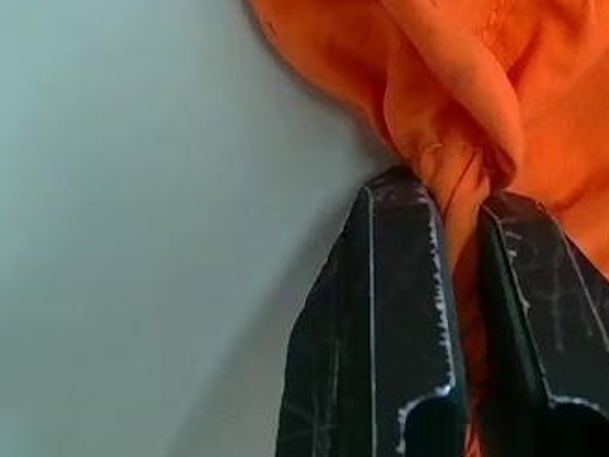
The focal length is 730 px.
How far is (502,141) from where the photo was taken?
0.280ft

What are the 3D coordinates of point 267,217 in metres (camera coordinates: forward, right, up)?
(0.101, -0.005, 0.002)

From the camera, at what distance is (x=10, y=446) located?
95 mm

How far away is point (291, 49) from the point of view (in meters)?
0.092

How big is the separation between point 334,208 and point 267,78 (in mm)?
21

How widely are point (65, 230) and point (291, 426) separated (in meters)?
0.042

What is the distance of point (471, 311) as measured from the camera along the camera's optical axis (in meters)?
0.078

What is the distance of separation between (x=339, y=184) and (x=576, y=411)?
0.048 m

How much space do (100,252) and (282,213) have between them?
0.078 ft

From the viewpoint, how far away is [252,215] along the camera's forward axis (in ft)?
0.327

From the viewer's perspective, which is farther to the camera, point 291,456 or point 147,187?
point 147,187

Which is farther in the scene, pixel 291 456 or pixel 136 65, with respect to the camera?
pixel 136 65

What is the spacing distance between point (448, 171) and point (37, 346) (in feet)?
0.176

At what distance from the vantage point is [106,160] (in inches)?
3.58

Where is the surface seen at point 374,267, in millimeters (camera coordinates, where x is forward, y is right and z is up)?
(71, 7, -4)

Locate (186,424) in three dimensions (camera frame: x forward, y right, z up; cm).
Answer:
(10.2, -1.5, -2.6)

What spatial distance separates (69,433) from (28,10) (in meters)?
0.052

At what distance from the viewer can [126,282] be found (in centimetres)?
9.5

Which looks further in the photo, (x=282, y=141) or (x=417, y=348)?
(x=282, y=141)

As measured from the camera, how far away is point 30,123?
8.7 centimetres

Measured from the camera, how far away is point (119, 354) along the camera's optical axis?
3.80 inches
